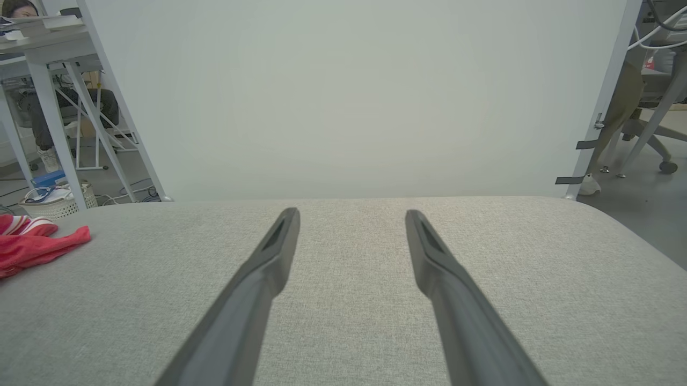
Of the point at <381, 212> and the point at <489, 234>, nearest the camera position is the point at <489, 234>.
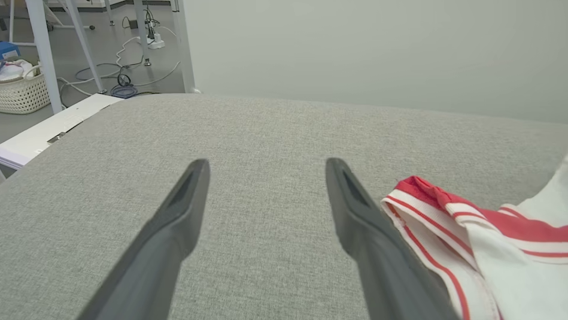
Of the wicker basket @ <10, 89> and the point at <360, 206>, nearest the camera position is the point at <360, 206>.
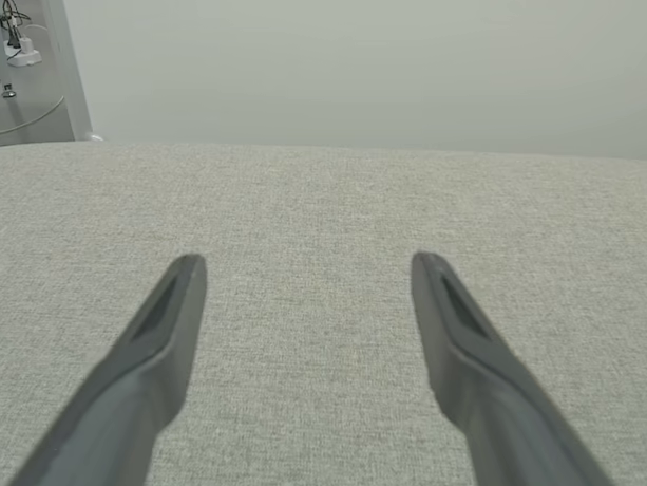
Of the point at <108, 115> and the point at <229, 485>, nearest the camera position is the point at <229, 485>.
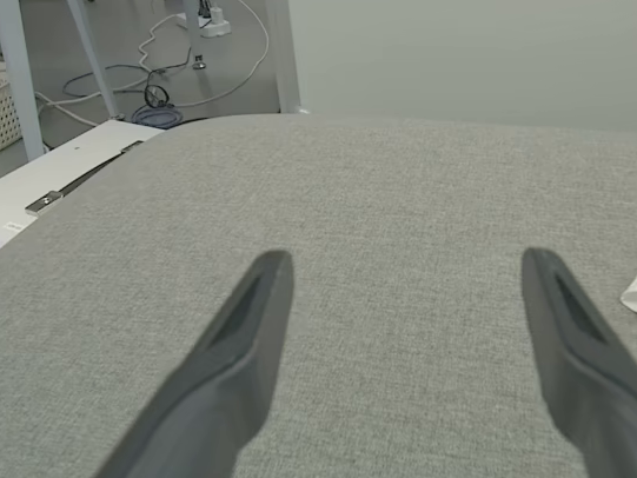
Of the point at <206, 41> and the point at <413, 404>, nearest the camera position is the point at <413, 404>.
